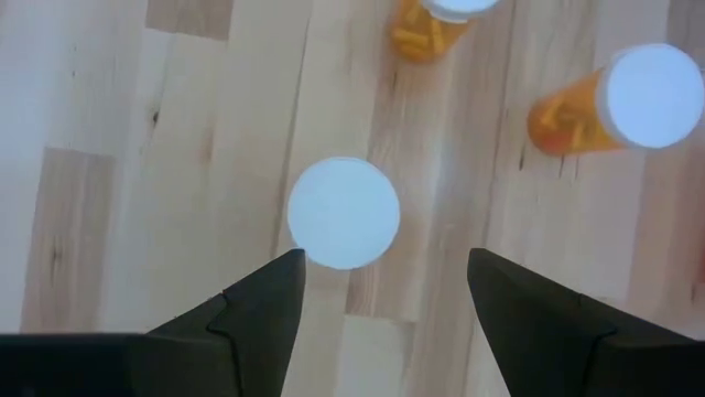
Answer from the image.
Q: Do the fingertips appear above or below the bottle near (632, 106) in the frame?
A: The fingertips appear below the bottle near (632, 106) in the frame.
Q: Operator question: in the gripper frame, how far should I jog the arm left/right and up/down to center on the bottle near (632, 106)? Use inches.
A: Move the gripper 4.2 in right and 1.6 in up.
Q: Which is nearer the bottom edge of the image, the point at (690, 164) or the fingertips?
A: The fingertips are nearer the bottom of the image than the point at (690, 164).
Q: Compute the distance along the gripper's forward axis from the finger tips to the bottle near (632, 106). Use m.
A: Roughly 0.060 m.
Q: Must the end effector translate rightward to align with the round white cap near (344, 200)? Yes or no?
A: No.
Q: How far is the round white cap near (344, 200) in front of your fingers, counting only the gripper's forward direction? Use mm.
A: Roughly 38 mm ahead of the tips.
